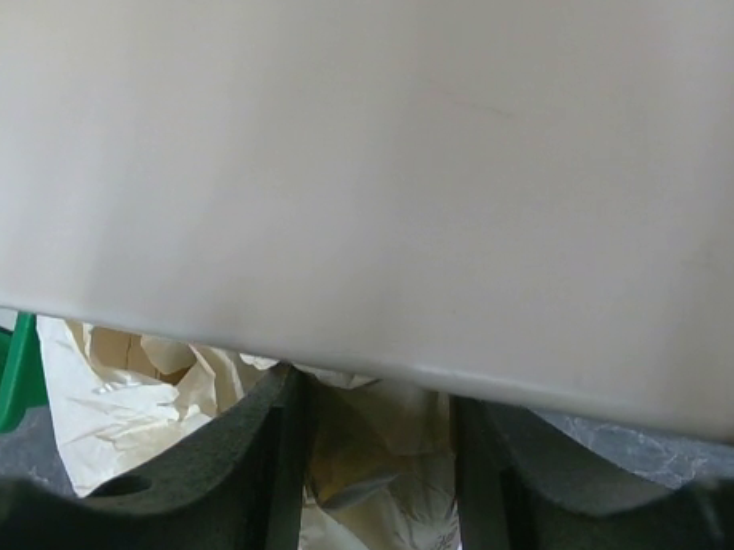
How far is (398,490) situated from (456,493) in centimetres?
1.2

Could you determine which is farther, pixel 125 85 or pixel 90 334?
pixel 90 334

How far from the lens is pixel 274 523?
9.3cm

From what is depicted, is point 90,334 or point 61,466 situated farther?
point 61,466

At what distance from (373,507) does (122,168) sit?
3.49 inches

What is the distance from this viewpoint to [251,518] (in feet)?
0.26

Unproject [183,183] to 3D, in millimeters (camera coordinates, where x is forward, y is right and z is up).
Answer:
(67, -20, 10)

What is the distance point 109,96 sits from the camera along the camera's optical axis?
0.07m

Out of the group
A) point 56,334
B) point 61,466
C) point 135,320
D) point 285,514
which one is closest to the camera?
point 135,320

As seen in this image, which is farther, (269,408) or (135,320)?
(269,408)

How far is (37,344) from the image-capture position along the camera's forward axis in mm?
344

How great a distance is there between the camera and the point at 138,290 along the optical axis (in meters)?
0.07

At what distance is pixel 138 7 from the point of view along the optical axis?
7.4 cm

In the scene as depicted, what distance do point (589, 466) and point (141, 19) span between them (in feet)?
0.26

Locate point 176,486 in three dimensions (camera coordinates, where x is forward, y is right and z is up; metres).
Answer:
(0.073, -0.022, -0.025)

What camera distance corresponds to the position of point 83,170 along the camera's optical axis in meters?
0.07

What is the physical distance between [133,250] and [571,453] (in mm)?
63

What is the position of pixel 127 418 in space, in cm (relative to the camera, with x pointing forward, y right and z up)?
(15.0, -5.7, -3.4)

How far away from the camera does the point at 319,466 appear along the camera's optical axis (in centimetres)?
12.8

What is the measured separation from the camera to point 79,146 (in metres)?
0.07

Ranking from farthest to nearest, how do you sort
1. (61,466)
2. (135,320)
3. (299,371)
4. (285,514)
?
1. (61,466)
2. (299,371)
3. (285,514)
4. (135,320)

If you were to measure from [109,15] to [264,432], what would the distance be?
2.40 inches
